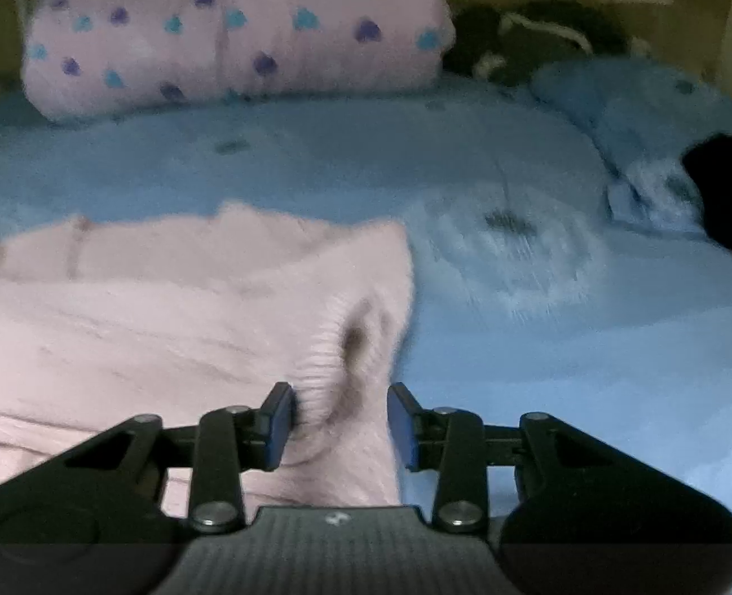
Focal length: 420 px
Compute the depth difference, the spot at pixel (171,195) minus the spot at pixel (312,477).
A) 5.0 in B) 9.6 in

B

I'd like the distance from the camera to the spot at pixel (651,438).
A) 13.4 in B) 7.0 in C) 25.6 in D) 49.0 in

B

Estimate depth: the blue pillow at (642,112).
A) 30.1 in B) 47.6 in C) 19.0 in D) 12.0 in

C

What's the depth of the spot at pixel (427,184) in this frame?
A) 15.7 in B) 34.5 in

A

What's the camera depth reading for the spot at pixel (486,289)?
A) 10.7 in B) 5.1 in C) 22.3 in

A

quick q: the spot at pixel (277,299) farther from cam than the spot at pixel (408,211)?
A) Yes B) No

B

